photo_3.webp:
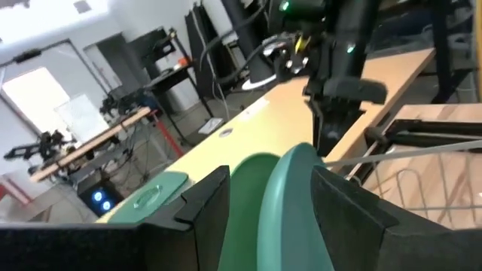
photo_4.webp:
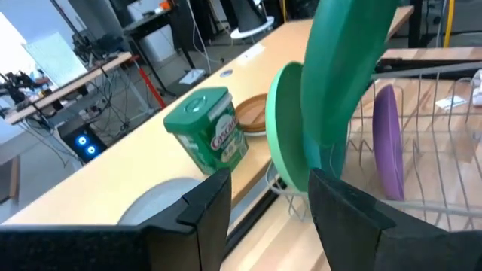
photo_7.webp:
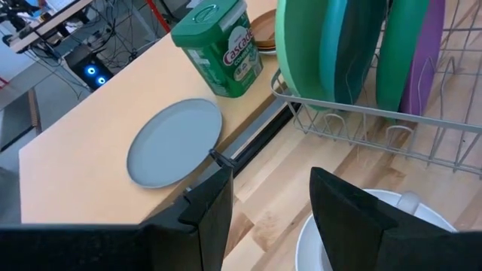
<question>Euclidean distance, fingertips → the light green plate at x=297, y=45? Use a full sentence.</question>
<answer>The gap from the gripper tips to the light green plate at x=297, y=45 is around 11 inches.</answer>
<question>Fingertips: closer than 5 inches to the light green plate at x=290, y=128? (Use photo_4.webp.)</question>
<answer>no</answer>
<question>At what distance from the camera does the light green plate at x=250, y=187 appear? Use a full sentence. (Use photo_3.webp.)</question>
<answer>The light green plate at x=250, y=187 is at a depth of 12 inches.</answer>
